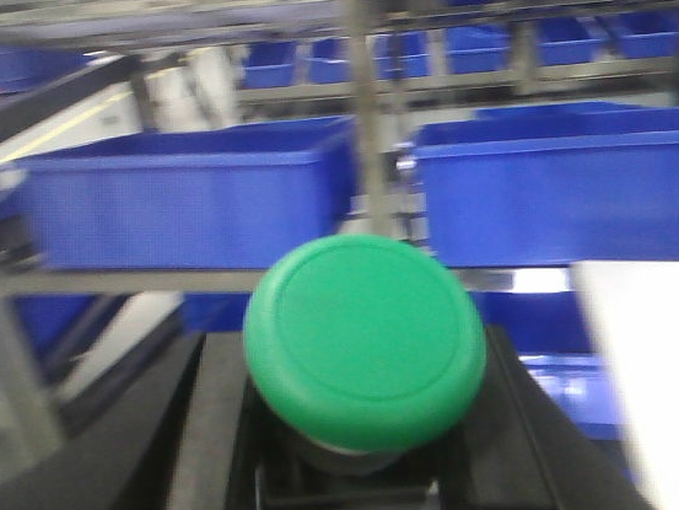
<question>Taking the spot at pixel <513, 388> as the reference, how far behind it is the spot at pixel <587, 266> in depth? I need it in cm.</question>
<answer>61.2</answer>
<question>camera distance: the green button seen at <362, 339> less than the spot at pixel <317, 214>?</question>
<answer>yep</answer>
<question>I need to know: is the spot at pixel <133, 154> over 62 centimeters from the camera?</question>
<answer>yep</answer>
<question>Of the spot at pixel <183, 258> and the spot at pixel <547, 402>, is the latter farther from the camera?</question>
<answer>nope</answer>
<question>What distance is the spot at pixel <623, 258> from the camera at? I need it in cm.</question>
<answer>80.3</answer>
